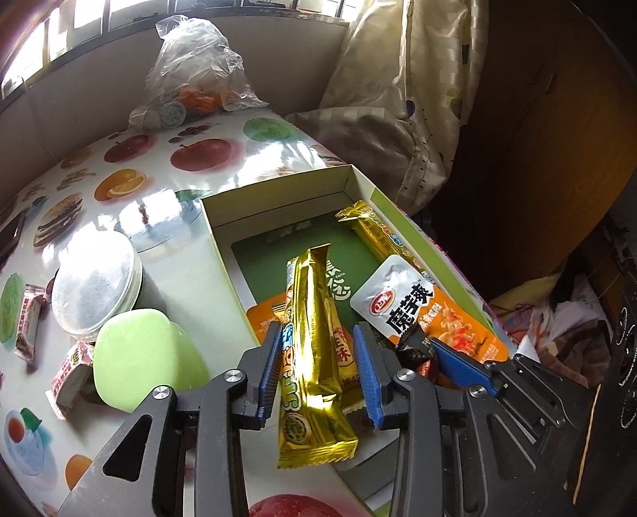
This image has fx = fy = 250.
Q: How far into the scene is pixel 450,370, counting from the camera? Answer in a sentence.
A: From the lens, pixel 450,370 is about 0.120 m away.
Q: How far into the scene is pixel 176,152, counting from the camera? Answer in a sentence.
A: From the lens, pixel 176,152 is about 0.263 m away.
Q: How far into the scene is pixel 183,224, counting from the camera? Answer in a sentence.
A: From the lens, pixel 183,224 is about 0.199 m away.
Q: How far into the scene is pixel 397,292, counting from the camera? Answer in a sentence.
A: From the lens, pixel 397,292 is about 0.167 m away.
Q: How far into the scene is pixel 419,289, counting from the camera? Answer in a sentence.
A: From the lens, pixel 419,289 is about 0.164 m away.
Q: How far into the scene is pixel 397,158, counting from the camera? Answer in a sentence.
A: From the lens, pixel 397,158 is about 0.515 m away.
